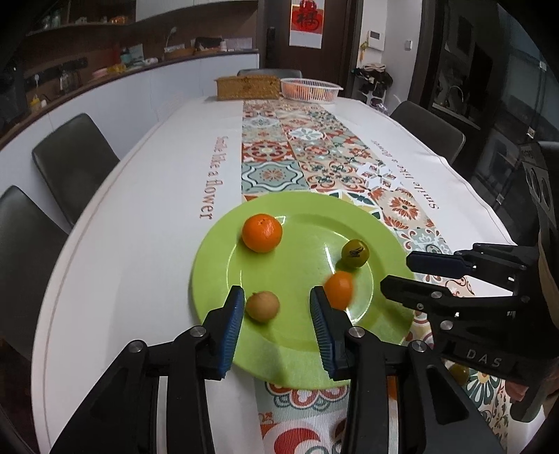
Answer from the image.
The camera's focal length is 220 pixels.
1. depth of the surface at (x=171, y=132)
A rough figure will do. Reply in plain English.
Along the camera's viewing axis, the surface at (x=171, y=132) is 19 in out.
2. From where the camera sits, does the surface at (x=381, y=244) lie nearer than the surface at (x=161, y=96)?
yes
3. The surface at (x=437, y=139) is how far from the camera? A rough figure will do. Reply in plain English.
By my estimate, the surface at (x=437, y=139) is 20 in from the camera.
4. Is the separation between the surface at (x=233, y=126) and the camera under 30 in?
yes
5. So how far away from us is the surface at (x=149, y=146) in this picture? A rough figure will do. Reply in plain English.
The estimated depth of the surface at (x=149, y=146) from the camera is 17 in.
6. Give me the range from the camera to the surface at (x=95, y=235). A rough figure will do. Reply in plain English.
From where the picture was taken, the surface at (x=95, y=235) is about 9 in away.
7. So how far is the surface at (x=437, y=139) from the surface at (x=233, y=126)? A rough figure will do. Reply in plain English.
The distance of the surface at (x=437, y=139) from the surface at (x=233, y=126) is about 26 in.
